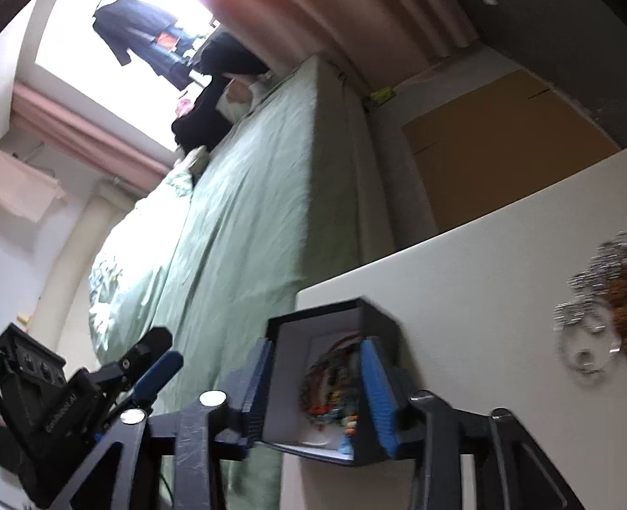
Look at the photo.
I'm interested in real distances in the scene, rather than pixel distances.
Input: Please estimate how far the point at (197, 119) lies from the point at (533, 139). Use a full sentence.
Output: The Euclidean distance from the point at (197, 119) to the point at (533, 139) measures 176.1 centimeters.
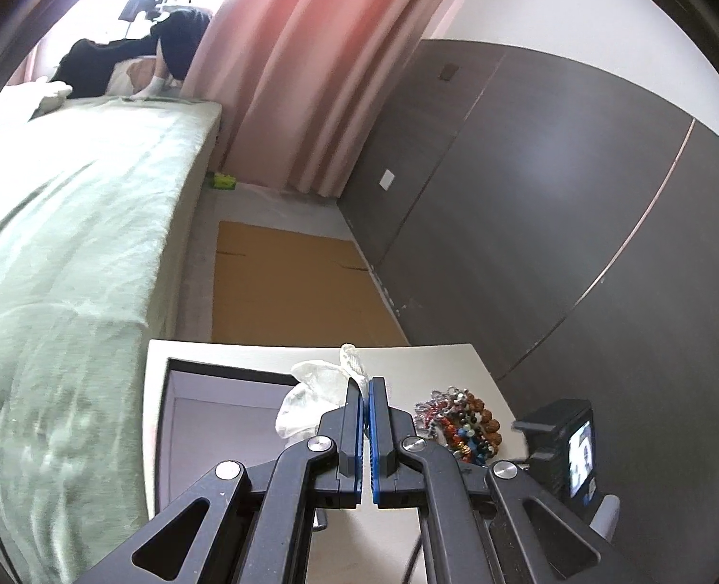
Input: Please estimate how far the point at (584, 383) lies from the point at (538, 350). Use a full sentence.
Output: The Euclidean distance from the point at (584, 383) to the point at (538, 350) measures 15.5 centimeters.
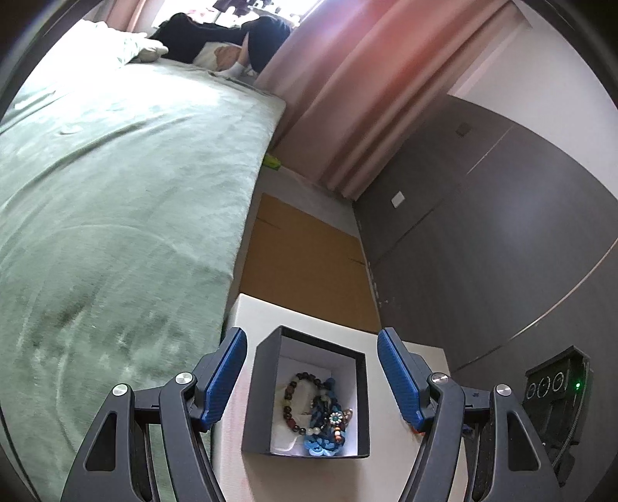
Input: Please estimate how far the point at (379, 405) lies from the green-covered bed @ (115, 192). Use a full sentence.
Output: The Euclidean distance from the point at (379, 405) to the green-covered bed @ (115, 192) measures 45.9 centimeters.
